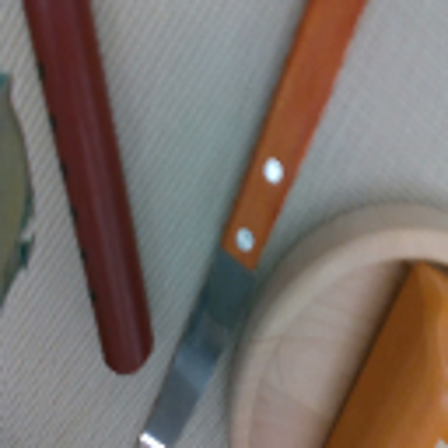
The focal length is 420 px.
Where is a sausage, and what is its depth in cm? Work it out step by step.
Location: (92, 176)
Edges: (68, 189), (119, 179)
Apparent size = sqrt((119 - 68)^2 + (189 - 179)^2) = 52 px
Real size ≈ 1.6 cm
Distance from the camera = focal length * real size / apparent size = 420 * 1.6 / 52 = 12.9 cm
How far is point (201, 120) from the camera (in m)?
0.145
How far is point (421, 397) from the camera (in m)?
0.140
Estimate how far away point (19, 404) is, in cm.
17.0
